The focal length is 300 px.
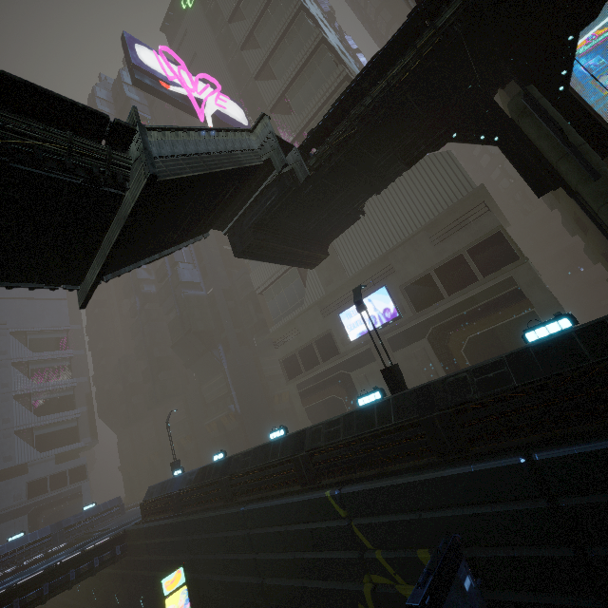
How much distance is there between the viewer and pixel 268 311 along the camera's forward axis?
39.7 metres

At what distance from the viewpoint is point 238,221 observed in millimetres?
14641

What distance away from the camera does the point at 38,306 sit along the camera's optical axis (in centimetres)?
6072

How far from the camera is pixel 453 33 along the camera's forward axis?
9.23m

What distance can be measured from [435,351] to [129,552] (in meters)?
27.0

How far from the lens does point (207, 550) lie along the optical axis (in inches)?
615

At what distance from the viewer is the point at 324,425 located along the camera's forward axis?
1221cm

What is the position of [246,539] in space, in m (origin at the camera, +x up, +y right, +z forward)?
(-10.51, -2.57, 13.59)

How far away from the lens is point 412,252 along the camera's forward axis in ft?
79.4

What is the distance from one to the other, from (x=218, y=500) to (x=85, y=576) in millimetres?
13464

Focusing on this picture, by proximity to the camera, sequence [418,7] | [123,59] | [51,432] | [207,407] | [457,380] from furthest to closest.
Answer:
[123,59] → [51,432] → [207,407] → [418,7] → [457,380]

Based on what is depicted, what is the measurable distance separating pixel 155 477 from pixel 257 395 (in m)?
30.0

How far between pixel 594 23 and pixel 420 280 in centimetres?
1550

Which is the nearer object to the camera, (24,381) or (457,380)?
(457,380)

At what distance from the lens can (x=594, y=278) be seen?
45875 millimetres

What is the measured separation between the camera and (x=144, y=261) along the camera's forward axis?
35.3 feet

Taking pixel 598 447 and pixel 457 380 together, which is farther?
pixel 457 380

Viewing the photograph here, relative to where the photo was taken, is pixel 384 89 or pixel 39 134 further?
pixel 384 89

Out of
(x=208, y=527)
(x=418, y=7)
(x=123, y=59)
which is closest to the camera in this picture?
(x=418, y=7)

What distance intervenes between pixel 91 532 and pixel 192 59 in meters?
63.4

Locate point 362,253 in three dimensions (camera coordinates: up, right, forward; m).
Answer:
(4.56, 5.24, 27.25)

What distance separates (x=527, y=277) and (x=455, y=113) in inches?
502

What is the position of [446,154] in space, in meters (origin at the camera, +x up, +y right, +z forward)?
(11.18, 10.61, 22.72)
